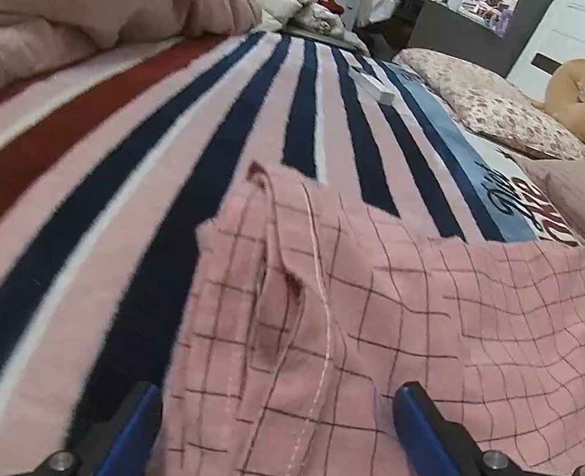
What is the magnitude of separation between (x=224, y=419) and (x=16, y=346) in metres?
0.10

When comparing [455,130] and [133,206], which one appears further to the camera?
[455,130]

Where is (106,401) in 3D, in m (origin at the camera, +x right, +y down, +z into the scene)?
(-0.074, 0.063, 0.120)

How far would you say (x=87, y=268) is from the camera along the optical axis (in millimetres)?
169

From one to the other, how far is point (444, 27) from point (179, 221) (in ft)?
4.14

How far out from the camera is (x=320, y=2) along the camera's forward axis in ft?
4.91

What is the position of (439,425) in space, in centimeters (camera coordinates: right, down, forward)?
(4.2, 5.1, 8.6)

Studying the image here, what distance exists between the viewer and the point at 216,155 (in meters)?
0.30

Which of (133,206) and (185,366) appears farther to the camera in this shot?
(133,206)

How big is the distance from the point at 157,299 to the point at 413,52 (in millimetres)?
1161

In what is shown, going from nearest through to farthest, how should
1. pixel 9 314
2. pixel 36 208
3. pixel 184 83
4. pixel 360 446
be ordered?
pixel 360 446, pixel 9 314, pixel 36 208, pixel 184 83

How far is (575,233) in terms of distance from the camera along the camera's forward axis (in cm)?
41.6

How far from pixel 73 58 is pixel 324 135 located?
395 millimetres

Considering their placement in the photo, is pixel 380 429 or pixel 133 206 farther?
pixel 133 206

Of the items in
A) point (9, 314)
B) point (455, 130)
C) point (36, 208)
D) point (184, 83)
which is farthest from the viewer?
point (455, 130)

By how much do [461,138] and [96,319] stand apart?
610mm

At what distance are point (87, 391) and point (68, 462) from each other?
2.72 inches

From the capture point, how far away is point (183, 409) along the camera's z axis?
120 millimetres

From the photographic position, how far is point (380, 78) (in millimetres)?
771

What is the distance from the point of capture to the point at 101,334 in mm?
143

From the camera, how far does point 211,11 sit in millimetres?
616

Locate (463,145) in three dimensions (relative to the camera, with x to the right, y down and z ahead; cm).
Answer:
(27.6, -15.7, 53.4)

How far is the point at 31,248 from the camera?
0.17m
